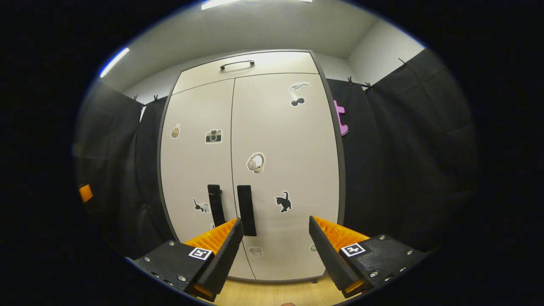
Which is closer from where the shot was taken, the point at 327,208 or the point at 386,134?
the point at 327,208

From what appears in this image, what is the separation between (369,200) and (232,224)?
1.01 metres

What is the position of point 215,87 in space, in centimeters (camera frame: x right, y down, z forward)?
(-18.6, -25.2, 36.1)

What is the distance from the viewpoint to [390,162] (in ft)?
2.28

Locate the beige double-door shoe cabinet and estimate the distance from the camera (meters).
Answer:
[255, 127], 0.332 meters

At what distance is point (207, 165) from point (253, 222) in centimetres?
20.0

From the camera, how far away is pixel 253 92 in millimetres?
346

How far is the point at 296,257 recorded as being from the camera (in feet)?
0.95

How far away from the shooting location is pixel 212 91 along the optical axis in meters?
0.36

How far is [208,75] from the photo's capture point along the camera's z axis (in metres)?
0.37

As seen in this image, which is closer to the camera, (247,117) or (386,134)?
(247,117)

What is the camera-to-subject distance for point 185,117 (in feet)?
1.17

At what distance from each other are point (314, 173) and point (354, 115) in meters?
0.89

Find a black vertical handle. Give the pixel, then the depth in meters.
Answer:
[246,210], 0.279 meters

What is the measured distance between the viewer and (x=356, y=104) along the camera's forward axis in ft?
2.94

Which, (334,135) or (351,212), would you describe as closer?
(334,135)

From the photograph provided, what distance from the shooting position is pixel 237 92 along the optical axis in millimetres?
351

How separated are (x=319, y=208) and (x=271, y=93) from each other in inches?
14.33

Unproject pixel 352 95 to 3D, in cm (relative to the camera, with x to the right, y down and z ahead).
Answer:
(66.9, -58.6, 90.6)
